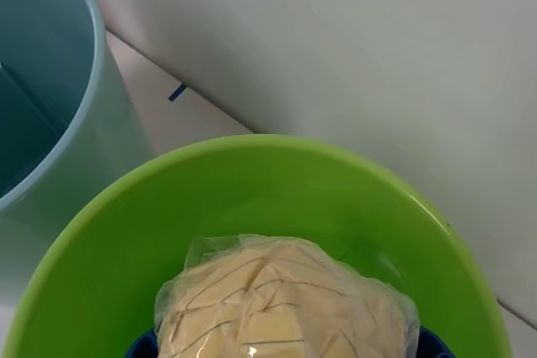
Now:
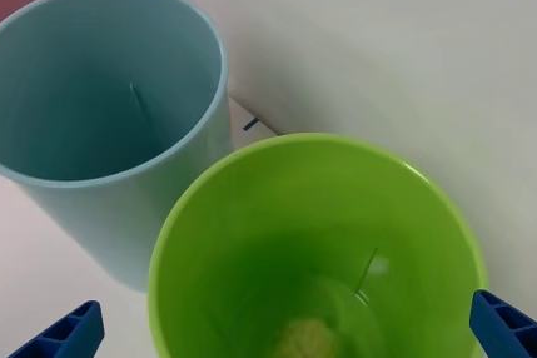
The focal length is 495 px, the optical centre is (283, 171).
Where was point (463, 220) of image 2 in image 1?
[463, 248]
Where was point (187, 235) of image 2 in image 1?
[66, 305]
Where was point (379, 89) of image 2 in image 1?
[329, 45]
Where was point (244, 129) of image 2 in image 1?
[170, 99]
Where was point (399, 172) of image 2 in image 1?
[366, 178]
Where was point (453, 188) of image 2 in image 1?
[432, 164]
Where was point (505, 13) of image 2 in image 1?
out of view
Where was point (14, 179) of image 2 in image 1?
out of view
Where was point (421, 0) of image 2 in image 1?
out of view
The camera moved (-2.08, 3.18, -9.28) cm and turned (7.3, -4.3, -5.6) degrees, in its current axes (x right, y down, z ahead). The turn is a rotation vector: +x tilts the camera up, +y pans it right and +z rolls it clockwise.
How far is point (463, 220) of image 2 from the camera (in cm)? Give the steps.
In image 1: (463, 248)
Lens distortion: small
With the camera's turn undone = (463, 248) rotated by (-7.3, 4.3, 5.6) degrees = (501, 338)
Disparity in y = 338 − 220 = 118 px
Pixels from centre = 338 − 171 = 167 px
Depth = (focal length × move down − pixels from centre × move ahead) / disparity = (495 × 3.18 − 167 × (-9.28)) / 118 = (1574.1 − (-1549.76)) / 118 = 3123.86 / 118 = 26.5 cm
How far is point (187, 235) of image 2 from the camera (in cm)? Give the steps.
In image 1: (66, 305)
Lens distortion: small
With the camera's turn undone = (66, 305) rotated by (-7.3, 4.3, 5.6) degrees = (86, 349)
Disparity in y = 349 − 235 = 114 px
Pixels from centre = 349 − 171 = 178 px
Depth = (focal length × move down − pixels from centre × move ahead) / disparity = (495 × 3.18 − 178 × (-9.28)) / 114 = (1574.1 − (-1651.84)) / 114 = 3225.94 / 114 = 28.3 cm
